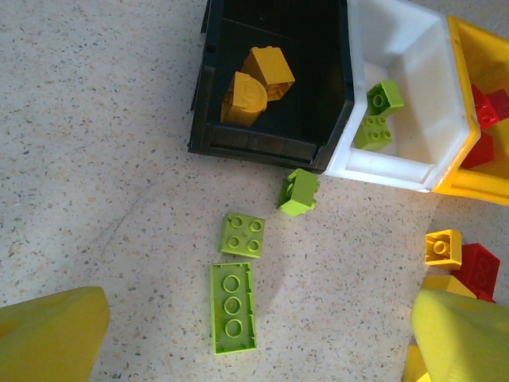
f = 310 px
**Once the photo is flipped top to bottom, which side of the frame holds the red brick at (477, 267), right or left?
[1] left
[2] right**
2

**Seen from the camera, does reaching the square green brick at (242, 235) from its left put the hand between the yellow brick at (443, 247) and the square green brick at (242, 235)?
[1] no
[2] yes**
1

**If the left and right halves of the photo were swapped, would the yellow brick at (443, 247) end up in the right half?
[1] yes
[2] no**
2

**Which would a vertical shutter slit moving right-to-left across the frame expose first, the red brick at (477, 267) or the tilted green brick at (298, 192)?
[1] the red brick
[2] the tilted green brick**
1

